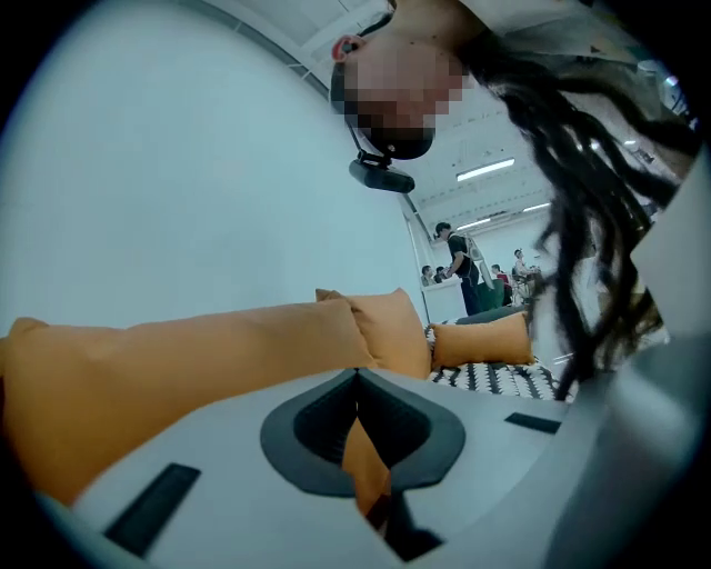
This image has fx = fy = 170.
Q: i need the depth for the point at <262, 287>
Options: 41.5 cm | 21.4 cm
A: 41.5 cm
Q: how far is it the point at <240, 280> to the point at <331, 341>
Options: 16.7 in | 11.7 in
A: 11.7 in
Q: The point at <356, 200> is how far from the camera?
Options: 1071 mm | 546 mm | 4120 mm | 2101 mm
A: 1071 mm
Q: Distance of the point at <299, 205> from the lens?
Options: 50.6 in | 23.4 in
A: 23.4 in
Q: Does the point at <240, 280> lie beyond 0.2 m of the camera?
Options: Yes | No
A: Yes
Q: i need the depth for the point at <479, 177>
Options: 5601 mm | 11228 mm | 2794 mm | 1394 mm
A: 2794 mm
